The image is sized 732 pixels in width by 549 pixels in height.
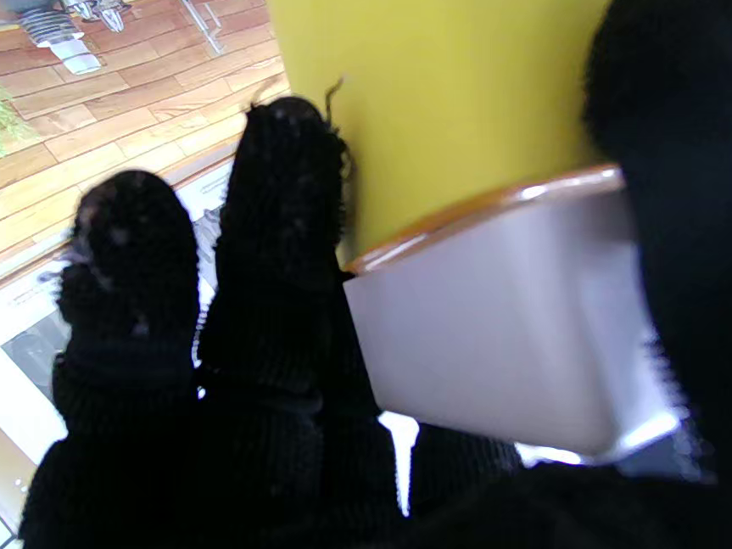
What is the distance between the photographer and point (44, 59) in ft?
1.671

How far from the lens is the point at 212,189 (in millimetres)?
626

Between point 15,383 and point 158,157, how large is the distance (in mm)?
320

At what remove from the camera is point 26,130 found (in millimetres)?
472

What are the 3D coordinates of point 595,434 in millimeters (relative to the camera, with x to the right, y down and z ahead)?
(31, 22, 67)

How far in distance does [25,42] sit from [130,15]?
16.0 centimetres

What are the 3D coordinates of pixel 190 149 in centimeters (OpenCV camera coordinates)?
(-24.4, -17.3, 62.2)

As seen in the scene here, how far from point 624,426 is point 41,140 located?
0.599 metres

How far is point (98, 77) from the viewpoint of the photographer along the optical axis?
557 mm

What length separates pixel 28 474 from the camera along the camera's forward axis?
1.276 ft

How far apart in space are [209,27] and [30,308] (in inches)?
20.17

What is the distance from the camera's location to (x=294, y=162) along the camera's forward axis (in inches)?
3.24

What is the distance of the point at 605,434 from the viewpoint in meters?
0.066

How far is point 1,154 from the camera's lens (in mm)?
446

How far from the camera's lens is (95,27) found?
1.872 ft

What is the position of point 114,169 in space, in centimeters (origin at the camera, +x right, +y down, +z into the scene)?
(-30.5, -12.8, 53.2)
